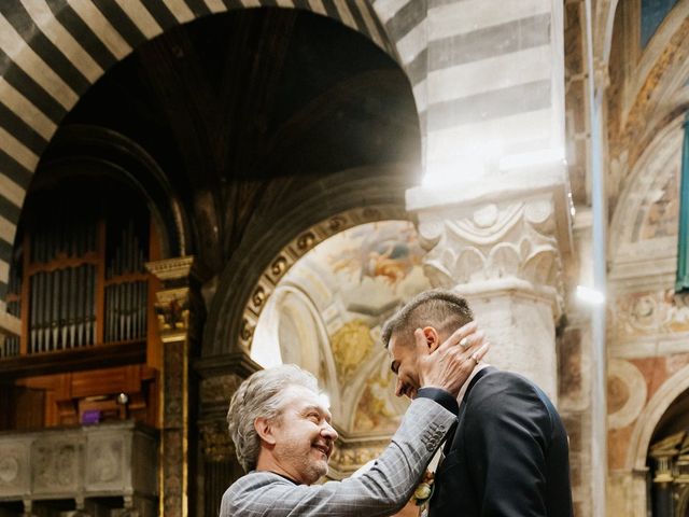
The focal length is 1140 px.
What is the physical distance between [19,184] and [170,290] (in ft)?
17.4

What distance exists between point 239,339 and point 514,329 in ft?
24.5

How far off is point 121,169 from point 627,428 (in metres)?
6.06

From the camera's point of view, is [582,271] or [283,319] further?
[283,319]

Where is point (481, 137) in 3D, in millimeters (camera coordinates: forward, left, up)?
(5273, -636, 561)

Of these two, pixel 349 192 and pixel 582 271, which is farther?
pixel 349 192

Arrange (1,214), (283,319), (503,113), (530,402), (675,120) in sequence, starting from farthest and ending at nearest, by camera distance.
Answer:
(283,319) → (675,120) → (1,214) → (503,113) → (530,402)

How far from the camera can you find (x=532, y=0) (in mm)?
5434

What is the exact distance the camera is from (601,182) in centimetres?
965

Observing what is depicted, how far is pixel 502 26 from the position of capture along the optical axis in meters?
5.45

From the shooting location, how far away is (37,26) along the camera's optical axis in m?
6.66

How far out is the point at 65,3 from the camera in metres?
6.71

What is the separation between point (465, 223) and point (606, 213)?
621 centimetres

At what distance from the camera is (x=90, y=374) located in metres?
13.7

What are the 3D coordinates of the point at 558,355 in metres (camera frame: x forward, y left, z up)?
(6.76, -1.27, -0.58)

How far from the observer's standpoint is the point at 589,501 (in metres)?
6.38

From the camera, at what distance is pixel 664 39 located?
37.8 ft

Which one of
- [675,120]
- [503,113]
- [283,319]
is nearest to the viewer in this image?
[503,113]

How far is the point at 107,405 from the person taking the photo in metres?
13.6

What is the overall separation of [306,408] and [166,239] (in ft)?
32.6

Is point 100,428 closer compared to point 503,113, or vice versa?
point 503,113

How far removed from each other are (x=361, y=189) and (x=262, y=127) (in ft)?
4.65

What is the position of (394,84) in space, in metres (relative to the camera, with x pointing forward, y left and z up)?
(12.27, -0.54, 1.87)
